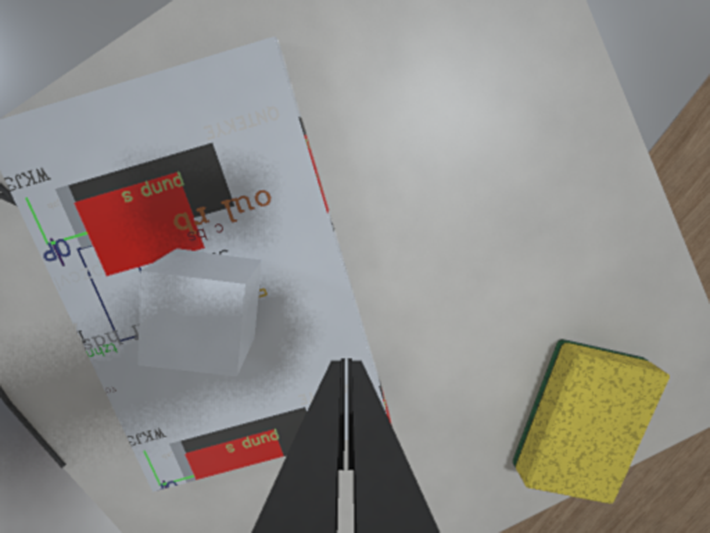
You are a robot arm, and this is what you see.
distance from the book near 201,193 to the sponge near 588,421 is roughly 11 in
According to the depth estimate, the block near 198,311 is 9 in from the camera.
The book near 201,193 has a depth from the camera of 10 in.
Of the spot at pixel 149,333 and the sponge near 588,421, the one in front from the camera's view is the spot at pixel 149,333.
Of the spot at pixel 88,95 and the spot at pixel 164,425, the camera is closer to the spot at pixel 88,95.
